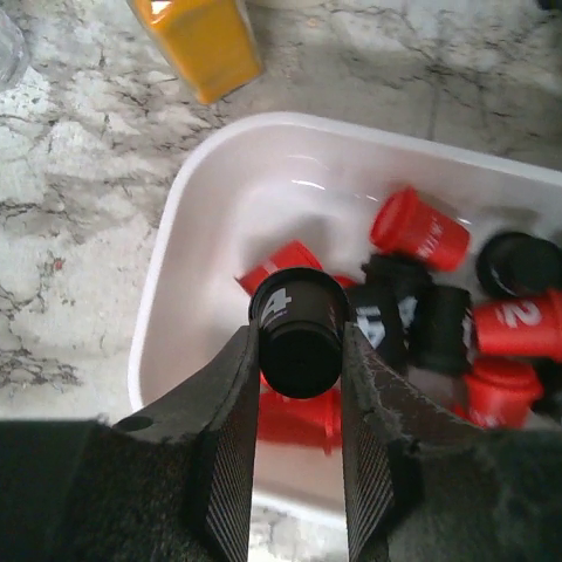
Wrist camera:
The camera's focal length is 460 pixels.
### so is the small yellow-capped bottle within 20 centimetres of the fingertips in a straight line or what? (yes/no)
yes

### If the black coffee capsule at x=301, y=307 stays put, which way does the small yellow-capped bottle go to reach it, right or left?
right

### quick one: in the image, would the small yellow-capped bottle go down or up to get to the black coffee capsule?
down

